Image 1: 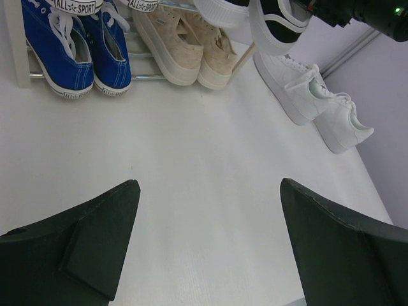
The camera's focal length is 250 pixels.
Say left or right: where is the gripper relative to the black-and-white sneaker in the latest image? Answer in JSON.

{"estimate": "left"}

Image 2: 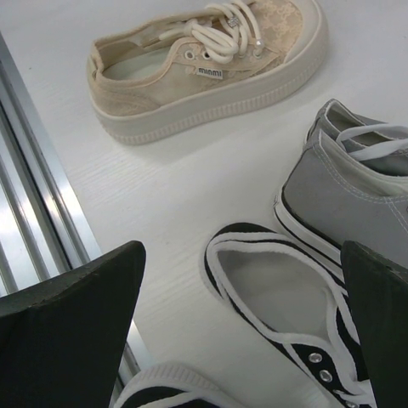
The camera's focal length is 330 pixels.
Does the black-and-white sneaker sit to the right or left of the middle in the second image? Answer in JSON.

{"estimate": "right"}

